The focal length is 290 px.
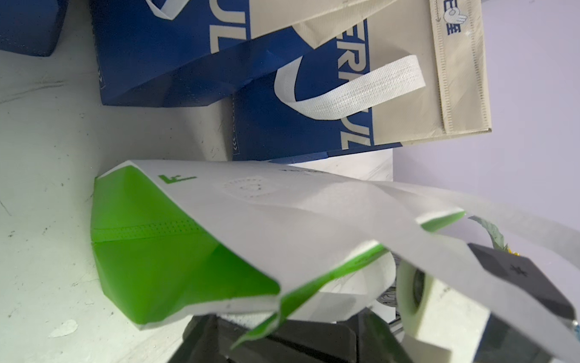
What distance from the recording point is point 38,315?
0.234 m

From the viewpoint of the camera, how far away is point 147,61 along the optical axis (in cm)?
20.7

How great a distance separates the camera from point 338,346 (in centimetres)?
14.6

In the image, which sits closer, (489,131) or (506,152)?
(489,131)

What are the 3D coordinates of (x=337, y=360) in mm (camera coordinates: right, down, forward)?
(23, 80, 141)

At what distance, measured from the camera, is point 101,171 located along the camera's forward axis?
26.6 cm

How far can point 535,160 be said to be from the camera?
581 mm

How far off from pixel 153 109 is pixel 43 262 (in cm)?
15.7

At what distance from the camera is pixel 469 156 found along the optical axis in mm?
664

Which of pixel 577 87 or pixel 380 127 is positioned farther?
pixel 577 87

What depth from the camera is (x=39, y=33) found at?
20.2cm

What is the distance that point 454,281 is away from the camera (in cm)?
9.5

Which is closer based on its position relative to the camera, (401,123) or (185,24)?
(185,24)

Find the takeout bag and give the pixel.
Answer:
(165,262)

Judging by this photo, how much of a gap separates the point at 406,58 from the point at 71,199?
299mm

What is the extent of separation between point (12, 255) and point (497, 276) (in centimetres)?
30.9

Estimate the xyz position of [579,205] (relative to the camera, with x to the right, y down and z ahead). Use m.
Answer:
(0.543, 0.041, 0.533)

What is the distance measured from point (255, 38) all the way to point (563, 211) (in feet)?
2.240
